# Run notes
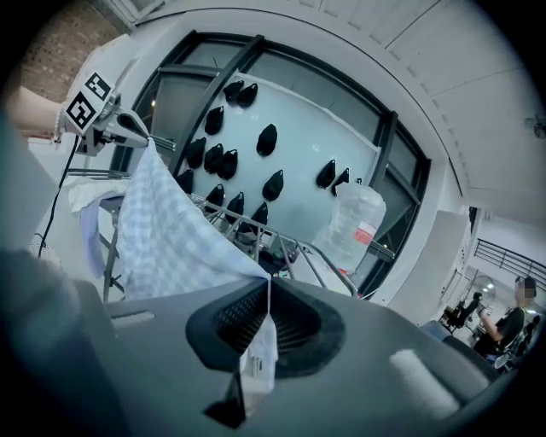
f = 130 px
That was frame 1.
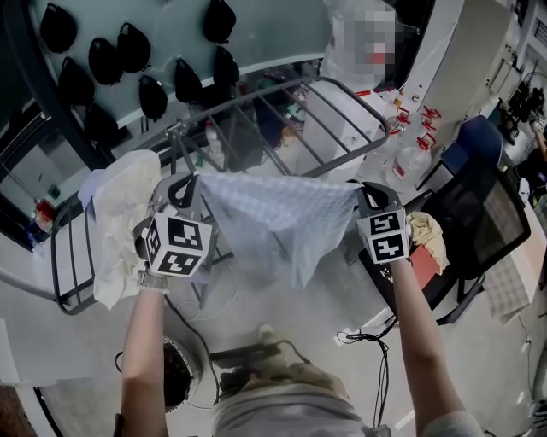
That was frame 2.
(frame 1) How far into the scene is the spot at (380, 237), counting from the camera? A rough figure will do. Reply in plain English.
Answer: It's roughly 1234 millimeters from the lens.
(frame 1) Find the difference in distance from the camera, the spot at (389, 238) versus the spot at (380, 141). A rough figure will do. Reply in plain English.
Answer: Something like 195 millimeters.
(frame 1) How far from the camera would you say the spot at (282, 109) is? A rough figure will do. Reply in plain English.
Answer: It's about 953 millimeters away.
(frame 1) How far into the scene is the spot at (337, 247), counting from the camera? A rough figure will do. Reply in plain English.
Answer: Estimated at 584 millimeters.
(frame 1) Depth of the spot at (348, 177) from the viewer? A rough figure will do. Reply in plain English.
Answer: I'd estimate 1058 millimeters.
